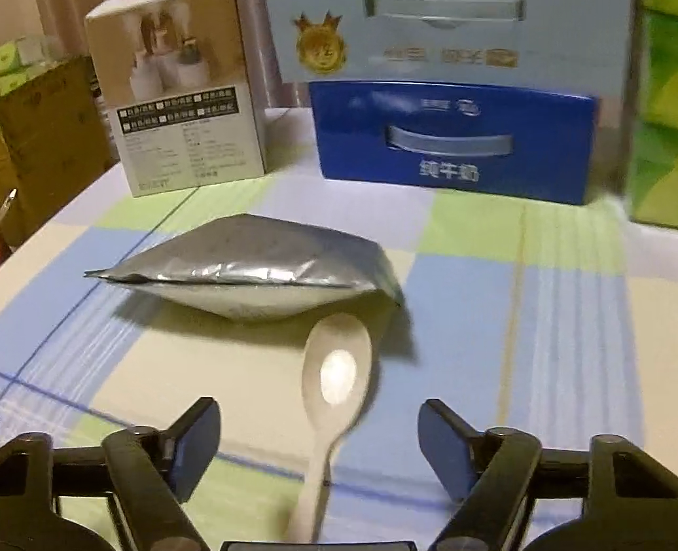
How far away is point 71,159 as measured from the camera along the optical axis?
1.083 metres

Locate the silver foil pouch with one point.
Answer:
[254,277]

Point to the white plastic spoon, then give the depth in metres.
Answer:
(330, 408), 0.234 metres

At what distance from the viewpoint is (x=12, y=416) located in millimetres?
240

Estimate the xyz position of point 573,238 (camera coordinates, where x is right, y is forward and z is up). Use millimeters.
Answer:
(169, 325, 27)

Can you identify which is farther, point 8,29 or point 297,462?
point 8,29

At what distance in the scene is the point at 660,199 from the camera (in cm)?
31.5

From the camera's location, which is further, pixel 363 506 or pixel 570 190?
pixel 570 190

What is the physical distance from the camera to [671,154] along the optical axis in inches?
11.51

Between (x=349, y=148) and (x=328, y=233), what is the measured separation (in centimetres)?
14.6

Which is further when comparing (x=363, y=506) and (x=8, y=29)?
(x=8, y=29)

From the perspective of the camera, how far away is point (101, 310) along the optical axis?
312mm

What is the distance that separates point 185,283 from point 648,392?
0.841 ft

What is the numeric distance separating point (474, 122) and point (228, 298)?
8.95 inches

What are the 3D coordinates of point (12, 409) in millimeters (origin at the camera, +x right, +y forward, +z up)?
(-201, 245, -82)

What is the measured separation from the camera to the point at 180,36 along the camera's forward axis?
13.94 inches

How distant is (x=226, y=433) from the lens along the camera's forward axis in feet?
0.749

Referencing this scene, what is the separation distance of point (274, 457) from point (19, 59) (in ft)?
4.260

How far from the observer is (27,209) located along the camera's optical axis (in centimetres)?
92.4
